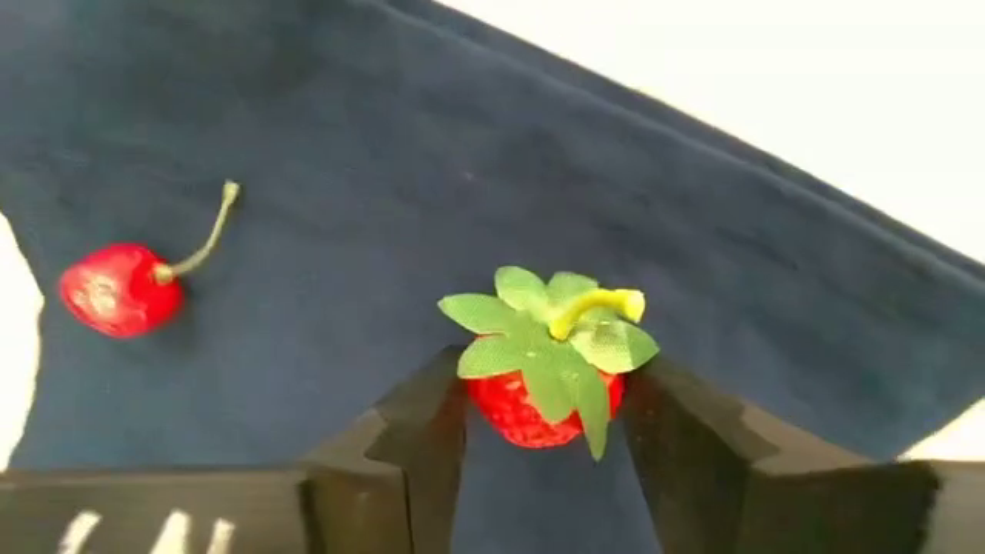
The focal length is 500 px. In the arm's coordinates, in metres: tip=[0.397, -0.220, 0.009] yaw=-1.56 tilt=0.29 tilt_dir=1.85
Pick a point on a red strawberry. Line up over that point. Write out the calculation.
Red strawberry: pixel (542, 383)
Spot straight below the gripper: (551, 361)
Gap right in the picture: about 0.001 m
Gap up in the picture: about 0.007 m (as if seen from straight overhead; perspective puts the point's pixel below the landing spot)
Picture right, in the arm's axes = (cos(yaw), sin(yaw)) = (cos(-1.56), sin(-1.56)) = (0.011, -1.000)
Picture up, in the arm's axes = (-sin(yaw), cos(yaw)) = (1.000, 0.011)
Move = gap right * picture right + gap up * picture up = 0.001 * (0.011, -1.000) + 0.007 * (1.000, 0.011) = (0.007, -0.001) m
Target = tip + move = (0.397, -0.220) + (0.007, -0.001) = (0.404, -0.221) m
Distance to move = sqrt(0.007^2 + (-0.001)^2) = 0.007 m
Lined up to begin with (within 0.02 m)? 0.007 < 0.02, so yes
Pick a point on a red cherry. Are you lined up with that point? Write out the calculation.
Red cherry: pixel (117, 290)
Spot straight below the gripper: (551, 361)
Gap right in the picture: about -0.106 m
Gap up in the picture: about 0.009 m
Picture right, in the arm's axes = (cos(yaw), sin(yaw)) = (cos(-1.56), sin(-1.56)) = (0.011, -1.000)
Picture up, in the arm's axes = (-sin(yaw), cos(yaw)) = (1.000, 0.011)
Move = gap right * picture right + gap up * picture up = -0.106 * (0.011, -1.000) + 0.009 * (1.000, 0.011) = (0.008, 0.106) m
Target = tip + move = (0.397, -0.220) + (0.008, 0.106) = (0.405, -0.114) m
Distance to move = sqrt(0.008^2 + 0.106^2) = 0.106 m
Lined up (within 0.02 m)? 0.106 >= 0.02, so no
